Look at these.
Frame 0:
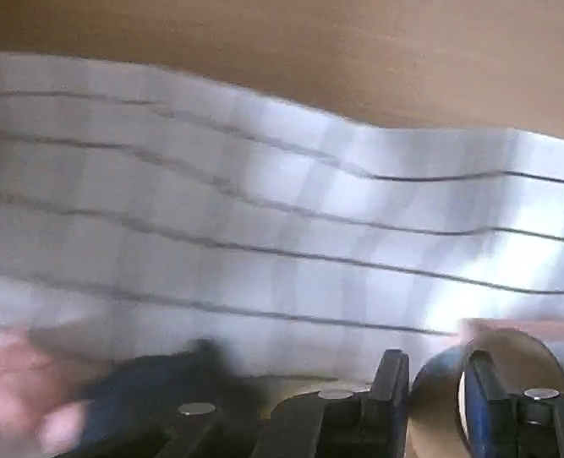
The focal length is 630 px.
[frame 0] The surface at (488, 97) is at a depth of 323 mm.
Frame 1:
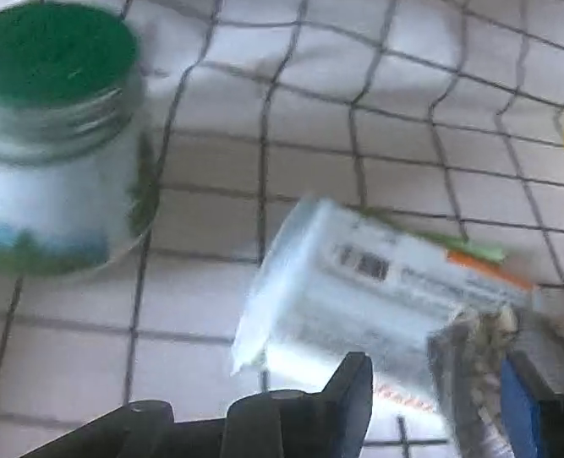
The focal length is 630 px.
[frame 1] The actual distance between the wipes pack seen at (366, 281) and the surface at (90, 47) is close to 133 mm.
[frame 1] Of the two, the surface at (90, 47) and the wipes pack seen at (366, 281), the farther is the wipes pack seen at (366, 281).
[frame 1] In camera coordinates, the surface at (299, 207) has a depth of 267 mm.
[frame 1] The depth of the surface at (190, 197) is 281 mm.
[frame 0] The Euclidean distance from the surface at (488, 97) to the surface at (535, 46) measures 38 mm.
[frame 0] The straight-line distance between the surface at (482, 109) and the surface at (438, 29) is 51 mm.
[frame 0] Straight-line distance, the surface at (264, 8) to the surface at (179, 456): 259 mm.
